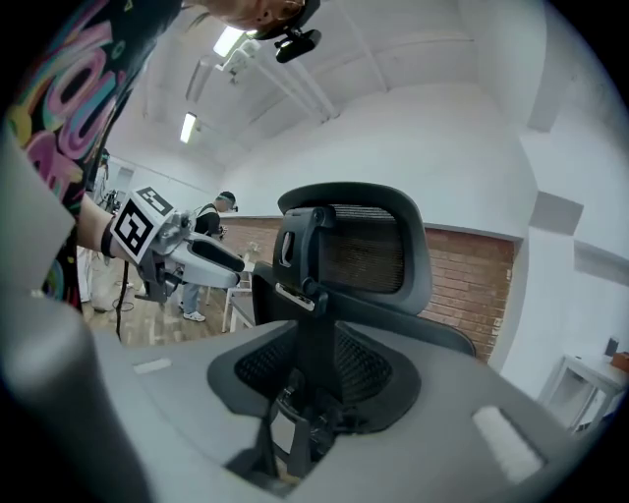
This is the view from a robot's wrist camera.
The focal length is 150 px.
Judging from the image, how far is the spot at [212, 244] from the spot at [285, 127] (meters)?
Approx. 2.83 meters.

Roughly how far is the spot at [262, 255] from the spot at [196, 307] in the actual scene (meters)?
Approx. 1.19 meters.

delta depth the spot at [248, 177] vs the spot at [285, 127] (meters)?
Approx. 0.54 meters.

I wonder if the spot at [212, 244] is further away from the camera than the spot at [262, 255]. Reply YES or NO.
NO.

